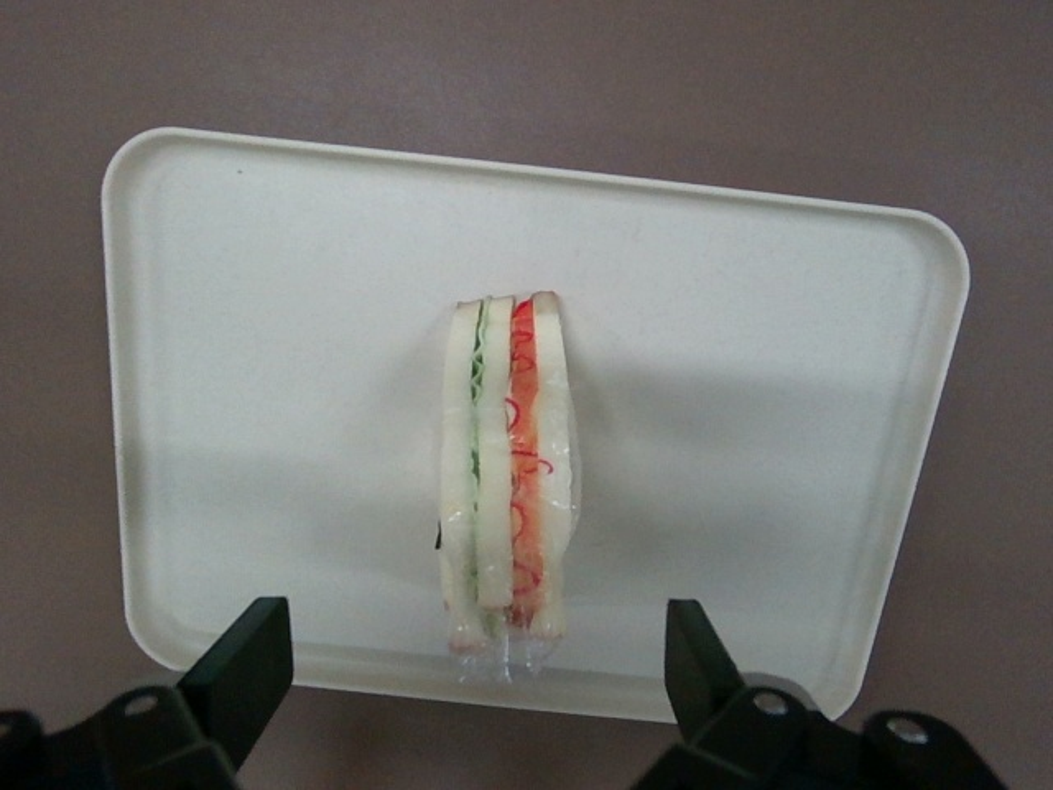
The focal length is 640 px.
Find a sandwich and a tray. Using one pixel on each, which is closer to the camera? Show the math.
Sandwich: at (507, 478), depth ≈ 24.0 cm
Tray: at (247, 329), depth ≈ 29.7 cm
Compare the depths: 24.0 < 29.7
Closer: sandwich
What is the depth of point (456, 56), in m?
0.27
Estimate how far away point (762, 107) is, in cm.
27.1
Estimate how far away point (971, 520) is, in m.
0.31
